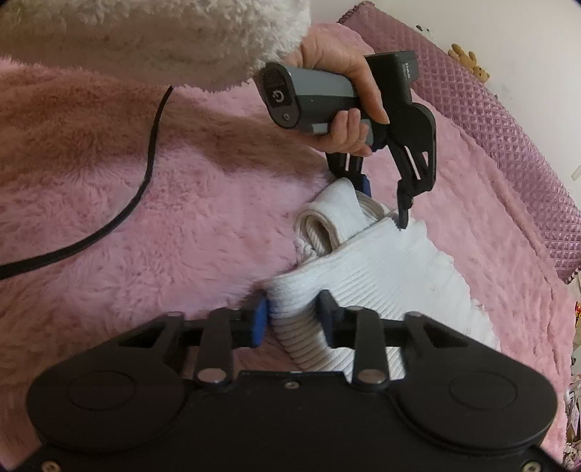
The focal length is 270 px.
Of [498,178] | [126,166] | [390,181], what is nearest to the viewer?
[126,166]

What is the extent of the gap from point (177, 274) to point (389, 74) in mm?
252

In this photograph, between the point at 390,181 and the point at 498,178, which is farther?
the point at 498,178

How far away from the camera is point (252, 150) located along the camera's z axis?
0.270m

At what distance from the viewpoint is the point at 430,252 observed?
0.318 metres

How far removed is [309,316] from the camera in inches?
5.66

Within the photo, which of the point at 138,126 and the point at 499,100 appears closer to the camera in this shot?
the point at 138,126

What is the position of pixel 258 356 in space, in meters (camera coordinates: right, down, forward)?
(-0.019, 0.064, 0.133)

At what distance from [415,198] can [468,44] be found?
1585 millimetres

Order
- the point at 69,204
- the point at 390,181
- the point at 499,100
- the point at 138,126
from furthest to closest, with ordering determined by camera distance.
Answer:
1. the point at 499,100
2. the point at 390,181
3. the point at 138,126
4. the point at 69,204

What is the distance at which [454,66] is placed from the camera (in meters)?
1.072

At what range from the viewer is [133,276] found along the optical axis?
0.423 feet

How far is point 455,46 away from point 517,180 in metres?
0.929

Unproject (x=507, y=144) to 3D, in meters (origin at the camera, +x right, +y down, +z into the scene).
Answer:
(1.102, -0.469, 1.005)

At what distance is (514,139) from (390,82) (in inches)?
52.88

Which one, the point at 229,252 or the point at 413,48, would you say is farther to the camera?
the point at 413,48

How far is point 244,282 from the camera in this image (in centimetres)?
17.1

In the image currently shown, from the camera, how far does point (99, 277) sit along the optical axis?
115 mm

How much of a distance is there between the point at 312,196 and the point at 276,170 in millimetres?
45

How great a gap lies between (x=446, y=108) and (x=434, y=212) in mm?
993

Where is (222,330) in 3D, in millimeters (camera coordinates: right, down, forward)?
(-23, 30, 81)

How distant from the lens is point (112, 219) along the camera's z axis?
13.9cm

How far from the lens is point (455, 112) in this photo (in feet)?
3.641
